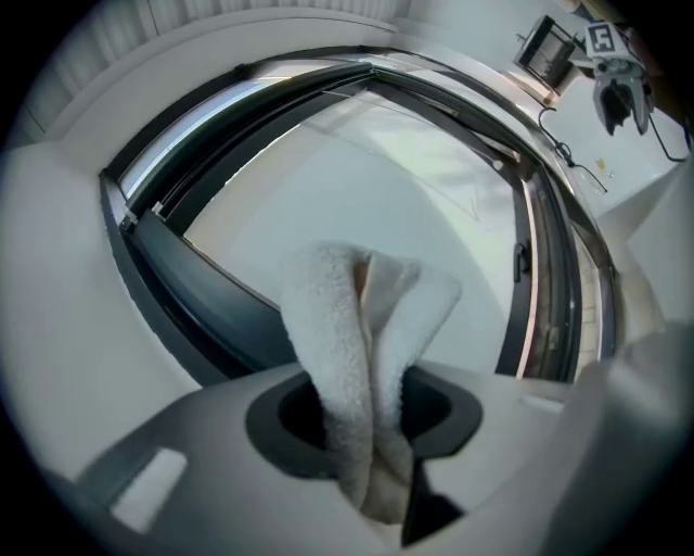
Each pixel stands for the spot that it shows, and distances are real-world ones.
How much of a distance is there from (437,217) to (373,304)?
290 millimetres

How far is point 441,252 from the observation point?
27.6 cm

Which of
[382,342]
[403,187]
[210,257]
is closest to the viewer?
[382,342]

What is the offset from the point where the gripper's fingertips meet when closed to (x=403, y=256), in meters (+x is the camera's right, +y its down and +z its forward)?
(0.080, -0.085, 0.154)

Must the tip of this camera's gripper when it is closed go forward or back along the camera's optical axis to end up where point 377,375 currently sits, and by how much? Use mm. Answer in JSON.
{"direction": "back", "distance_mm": 29}

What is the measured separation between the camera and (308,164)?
28.0cm

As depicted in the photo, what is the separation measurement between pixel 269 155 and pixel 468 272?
46.5 cm

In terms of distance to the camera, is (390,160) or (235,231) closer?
(235,231)

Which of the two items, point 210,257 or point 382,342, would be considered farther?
point 210,257

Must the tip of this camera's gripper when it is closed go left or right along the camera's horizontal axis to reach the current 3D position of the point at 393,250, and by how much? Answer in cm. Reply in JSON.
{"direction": "right", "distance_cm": 6.1}

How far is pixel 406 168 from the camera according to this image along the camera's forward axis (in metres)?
0.320

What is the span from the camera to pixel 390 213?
0.278 meters

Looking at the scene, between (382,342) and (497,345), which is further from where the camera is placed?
(497,345)

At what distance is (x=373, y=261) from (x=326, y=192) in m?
0.224

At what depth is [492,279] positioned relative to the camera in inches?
11.36

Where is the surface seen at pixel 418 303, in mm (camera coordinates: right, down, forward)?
(40, 16, 92)

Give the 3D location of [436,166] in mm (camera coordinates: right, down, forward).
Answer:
(219, -280, 346)

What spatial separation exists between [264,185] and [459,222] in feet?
1.305

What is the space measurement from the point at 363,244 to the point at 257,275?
16.8 centimetres

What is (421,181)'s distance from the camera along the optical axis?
1.041 feet

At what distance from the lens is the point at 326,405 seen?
0.235 feet

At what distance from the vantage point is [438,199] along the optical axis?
313 millimetres

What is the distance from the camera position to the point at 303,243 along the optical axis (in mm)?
239

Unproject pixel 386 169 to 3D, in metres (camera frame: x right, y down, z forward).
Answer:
(0.075, -0.225, 0.308)

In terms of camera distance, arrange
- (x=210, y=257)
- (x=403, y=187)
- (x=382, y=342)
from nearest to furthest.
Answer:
1. (x=382, y=342)
2. (x=210, y=257)
3. (x=403, y=187)

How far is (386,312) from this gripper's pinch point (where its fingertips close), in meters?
0.037

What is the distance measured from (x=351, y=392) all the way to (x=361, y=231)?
0.750 feet
